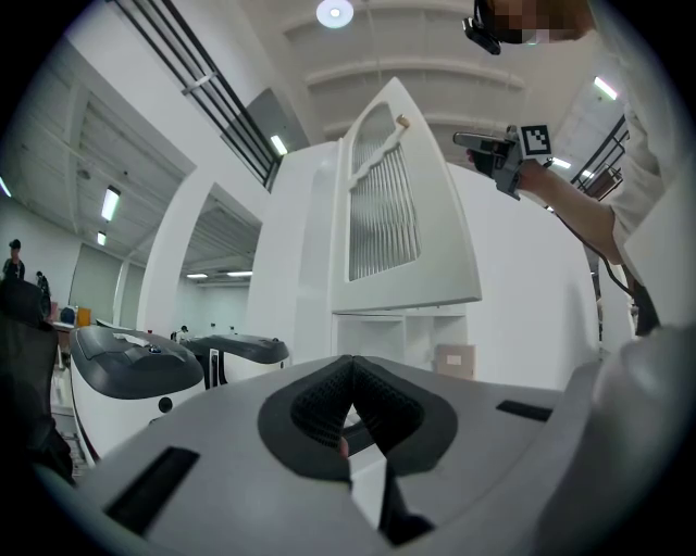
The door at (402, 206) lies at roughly 243 mm from the camera.
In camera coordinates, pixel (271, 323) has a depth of 1412 mm.
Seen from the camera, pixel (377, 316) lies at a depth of 455 mm.
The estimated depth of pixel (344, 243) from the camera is 377 mm.
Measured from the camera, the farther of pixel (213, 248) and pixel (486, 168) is pixel (213, 248).
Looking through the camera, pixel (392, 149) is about 279 mm away.
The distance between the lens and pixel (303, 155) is 2095 mm.
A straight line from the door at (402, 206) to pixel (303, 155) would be 2620 mm long.
